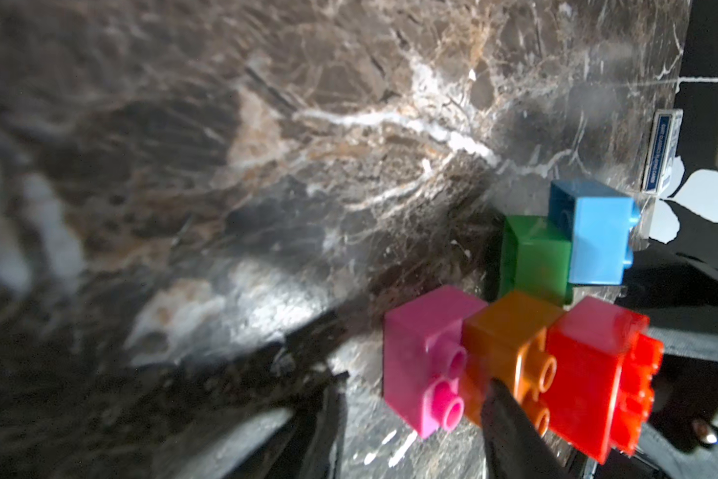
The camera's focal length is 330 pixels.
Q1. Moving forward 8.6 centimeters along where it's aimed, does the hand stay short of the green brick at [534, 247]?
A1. No

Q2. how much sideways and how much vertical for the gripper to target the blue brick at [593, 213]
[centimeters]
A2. Right by 6.6 centimeters, up by 3.3 centimeters

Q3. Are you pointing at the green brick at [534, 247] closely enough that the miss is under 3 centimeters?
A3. No

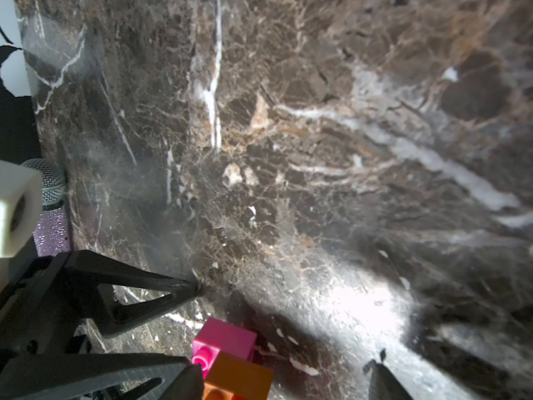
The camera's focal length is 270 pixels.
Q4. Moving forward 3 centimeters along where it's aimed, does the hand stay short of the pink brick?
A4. Yes

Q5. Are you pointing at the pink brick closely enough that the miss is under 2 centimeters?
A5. No

